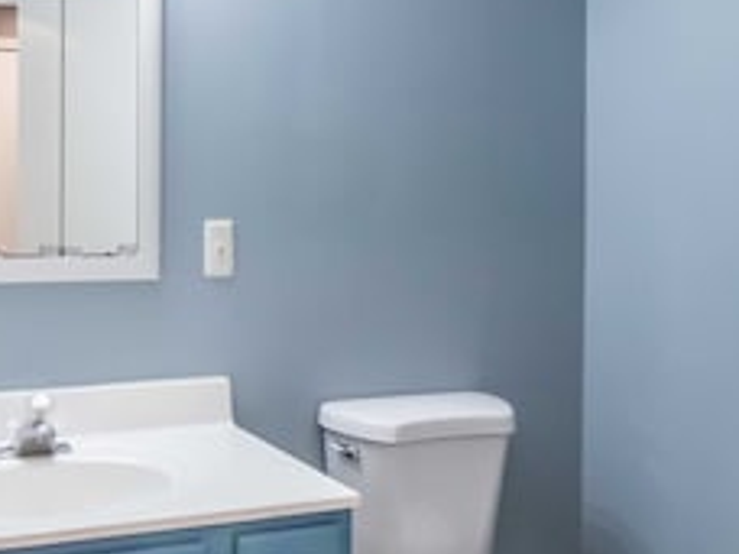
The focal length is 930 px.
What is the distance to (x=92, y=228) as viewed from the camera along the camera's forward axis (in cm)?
189

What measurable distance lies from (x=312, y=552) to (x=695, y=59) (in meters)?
1.42

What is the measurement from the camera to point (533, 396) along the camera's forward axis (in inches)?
99.0

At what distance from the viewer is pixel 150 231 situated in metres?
1.94

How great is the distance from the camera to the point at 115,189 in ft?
6.27

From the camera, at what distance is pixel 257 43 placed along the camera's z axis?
208 cm

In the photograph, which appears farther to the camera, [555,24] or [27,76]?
[555,24]

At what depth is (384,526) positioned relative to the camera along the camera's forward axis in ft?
6.87

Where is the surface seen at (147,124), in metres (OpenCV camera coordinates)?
(-0.48, -0.33, 1.92)

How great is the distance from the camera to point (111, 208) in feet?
6.27

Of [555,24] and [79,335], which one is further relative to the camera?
[555,24]

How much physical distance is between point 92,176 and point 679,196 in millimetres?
1339

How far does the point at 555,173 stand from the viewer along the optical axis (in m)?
2.53

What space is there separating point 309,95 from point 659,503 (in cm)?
126

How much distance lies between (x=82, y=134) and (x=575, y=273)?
52.6 inches

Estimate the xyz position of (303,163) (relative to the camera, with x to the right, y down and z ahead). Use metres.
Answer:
(-0.17, -0.26, 2.16)

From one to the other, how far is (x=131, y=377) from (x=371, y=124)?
2.68ft

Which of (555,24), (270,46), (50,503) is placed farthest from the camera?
(555,24)

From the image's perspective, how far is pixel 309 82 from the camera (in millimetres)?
2148

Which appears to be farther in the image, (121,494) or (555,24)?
(555,24)

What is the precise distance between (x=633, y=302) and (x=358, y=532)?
35.3 inches

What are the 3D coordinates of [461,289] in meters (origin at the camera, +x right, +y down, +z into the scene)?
(0.20, 0.03, 2.39)

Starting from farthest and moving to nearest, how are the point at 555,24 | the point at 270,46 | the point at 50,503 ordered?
the point at 555,24 > the point at 270,46 > the point at 50,503
